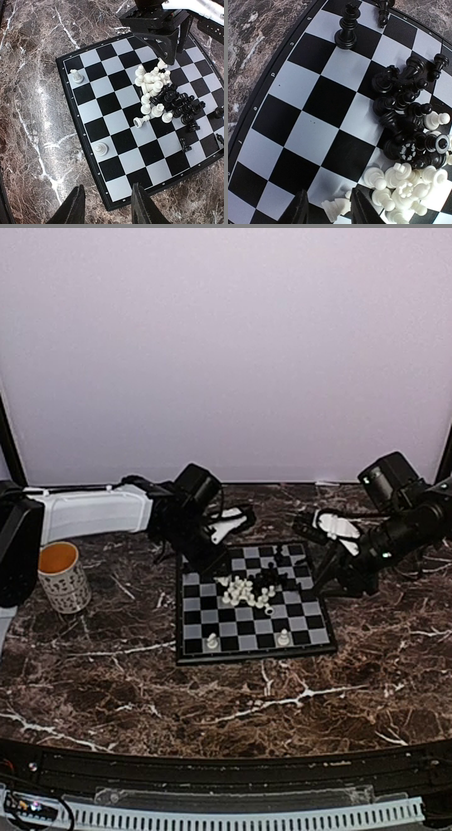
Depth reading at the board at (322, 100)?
122 millimetres
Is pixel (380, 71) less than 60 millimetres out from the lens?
no
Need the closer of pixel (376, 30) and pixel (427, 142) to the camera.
pixel (427, 142)
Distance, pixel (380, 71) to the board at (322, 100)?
54 millimetres
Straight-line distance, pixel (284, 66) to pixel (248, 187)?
106 millimetres
